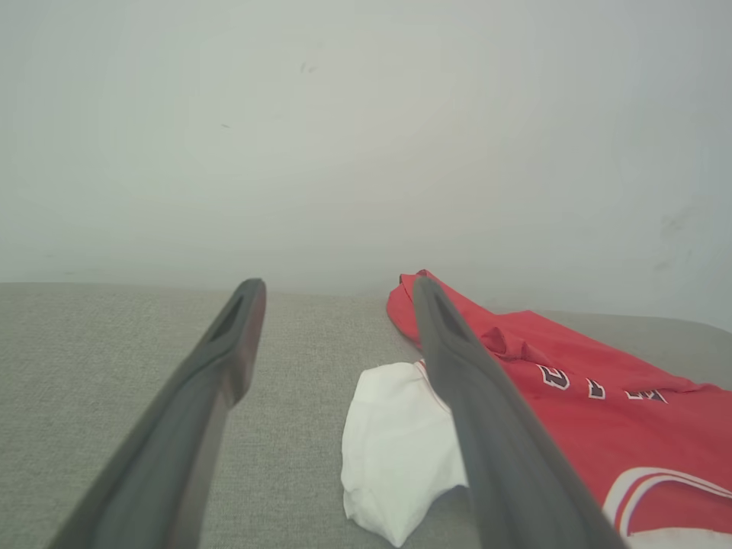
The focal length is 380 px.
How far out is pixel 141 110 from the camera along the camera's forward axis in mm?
484

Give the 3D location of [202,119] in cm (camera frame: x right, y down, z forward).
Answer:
(-22.8, -21.7, 50.2)

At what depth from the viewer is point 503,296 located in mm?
728

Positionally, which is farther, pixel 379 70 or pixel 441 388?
pixel 379 70

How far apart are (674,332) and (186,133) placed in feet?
2.443

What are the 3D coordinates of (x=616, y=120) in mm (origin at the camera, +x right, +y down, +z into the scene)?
(414, -255, 610)

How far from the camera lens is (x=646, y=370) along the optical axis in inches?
14.88

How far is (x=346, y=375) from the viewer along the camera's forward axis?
0.318 meters

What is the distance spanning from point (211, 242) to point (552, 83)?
58.5 cm

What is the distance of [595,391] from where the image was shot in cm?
31.5

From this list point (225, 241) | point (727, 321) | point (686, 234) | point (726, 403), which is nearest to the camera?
point (726, 403)

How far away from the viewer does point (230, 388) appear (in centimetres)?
7.9

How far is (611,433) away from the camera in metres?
0.294

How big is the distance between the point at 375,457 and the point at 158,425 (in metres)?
0.205

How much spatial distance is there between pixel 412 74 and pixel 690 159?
549mm

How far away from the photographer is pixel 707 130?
0.648m

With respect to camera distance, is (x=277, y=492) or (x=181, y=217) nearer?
(x=277, y=492)

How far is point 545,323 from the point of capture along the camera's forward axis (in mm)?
425

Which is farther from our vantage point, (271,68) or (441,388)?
(271,68)

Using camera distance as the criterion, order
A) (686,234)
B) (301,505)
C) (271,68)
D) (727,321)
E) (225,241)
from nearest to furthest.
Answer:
1. (301,505)
2. (271,68)
3. (225,241)
4. (686,234)
5. (727,321)

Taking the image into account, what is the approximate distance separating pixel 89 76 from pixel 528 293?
790mm

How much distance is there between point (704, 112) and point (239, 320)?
2.873ft

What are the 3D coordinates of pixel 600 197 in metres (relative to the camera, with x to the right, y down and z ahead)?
(0.419, -0.138, 0.670)
